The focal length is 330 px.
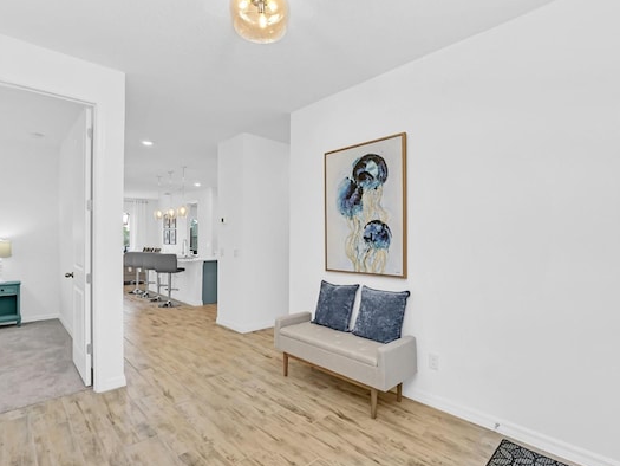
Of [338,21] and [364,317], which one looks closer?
[338,21]

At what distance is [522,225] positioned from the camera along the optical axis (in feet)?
7.18

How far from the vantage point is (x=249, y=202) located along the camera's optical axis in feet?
15.6

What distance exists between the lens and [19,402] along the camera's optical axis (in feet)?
8.51

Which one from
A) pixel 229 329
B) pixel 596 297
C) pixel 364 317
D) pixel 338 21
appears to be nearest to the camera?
pixel 596 297

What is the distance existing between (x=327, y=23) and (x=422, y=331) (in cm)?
240

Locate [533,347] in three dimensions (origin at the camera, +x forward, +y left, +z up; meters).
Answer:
(2.12, -1.43, -0.73)

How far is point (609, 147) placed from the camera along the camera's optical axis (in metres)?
1.90

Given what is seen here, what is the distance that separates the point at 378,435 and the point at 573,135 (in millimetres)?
2260

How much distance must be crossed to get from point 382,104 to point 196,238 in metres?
8.78

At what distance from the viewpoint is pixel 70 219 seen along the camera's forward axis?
4.37m

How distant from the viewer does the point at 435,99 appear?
2.67 metres

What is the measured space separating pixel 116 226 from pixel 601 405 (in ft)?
12.0

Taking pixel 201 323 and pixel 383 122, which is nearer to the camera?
pixel 383 122

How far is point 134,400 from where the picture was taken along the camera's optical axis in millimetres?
2645

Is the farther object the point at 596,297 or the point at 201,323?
the point at 201,323

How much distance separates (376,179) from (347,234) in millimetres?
597

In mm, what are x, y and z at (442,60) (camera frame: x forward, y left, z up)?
(2643, -1040, 1349)

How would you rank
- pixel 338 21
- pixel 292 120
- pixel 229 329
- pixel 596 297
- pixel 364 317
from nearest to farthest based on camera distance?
pixel 596 297 → pixel 338 21 → pixel 364 317 → pixel 292 120 → pixel 229 329

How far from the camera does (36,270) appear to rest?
17.1 feet

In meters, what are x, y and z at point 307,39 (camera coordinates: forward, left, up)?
(2.52, 0.02, 1.44)

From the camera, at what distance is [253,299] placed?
4.71m

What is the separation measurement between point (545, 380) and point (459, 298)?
2.27 feet
